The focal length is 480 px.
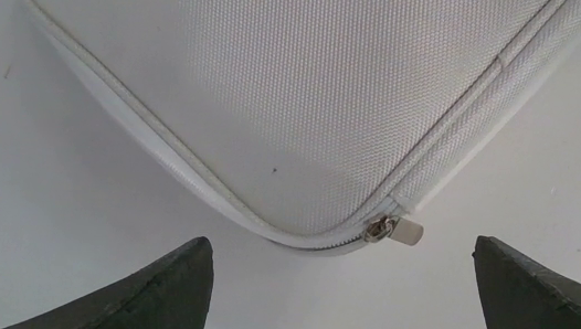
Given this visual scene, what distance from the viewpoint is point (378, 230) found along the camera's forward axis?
0.185 metres

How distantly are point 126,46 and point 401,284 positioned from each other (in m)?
0.188

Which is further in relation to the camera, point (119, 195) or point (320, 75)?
point (119, 195)

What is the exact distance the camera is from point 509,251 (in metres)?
0.121

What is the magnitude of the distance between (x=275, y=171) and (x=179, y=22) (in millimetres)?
81

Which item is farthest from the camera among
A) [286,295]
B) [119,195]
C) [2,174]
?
[2,174]

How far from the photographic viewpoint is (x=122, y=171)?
32.6 cm

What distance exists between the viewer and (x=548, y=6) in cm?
17.2

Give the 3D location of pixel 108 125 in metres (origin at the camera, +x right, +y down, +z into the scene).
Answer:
(-0.117, -0.025, 0.331)

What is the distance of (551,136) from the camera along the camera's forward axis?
251mm

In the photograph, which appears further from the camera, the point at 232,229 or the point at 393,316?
the point at 232,229

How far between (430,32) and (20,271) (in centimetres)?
31.1

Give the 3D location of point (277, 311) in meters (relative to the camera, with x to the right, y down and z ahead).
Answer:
(-0.007, 0.090, 0.287)

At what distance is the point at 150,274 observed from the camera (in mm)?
114

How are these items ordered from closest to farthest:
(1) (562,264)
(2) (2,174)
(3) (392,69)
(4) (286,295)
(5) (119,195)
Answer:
(3) (392,69), (1) (562,264), (4) (286,295), (5) (119,195), (2) (2,174)

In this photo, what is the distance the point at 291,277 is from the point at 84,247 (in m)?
0.142

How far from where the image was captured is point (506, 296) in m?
0.113

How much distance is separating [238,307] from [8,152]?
0.196m

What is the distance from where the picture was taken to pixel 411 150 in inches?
7.18

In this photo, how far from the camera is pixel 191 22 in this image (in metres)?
0.219

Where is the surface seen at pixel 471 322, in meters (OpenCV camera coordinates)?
(0.102, 0.089, 0.254)

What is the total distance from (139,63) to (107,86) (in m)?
0.019

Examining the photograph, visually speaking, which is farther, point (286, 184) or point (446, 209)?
point (446, 209)
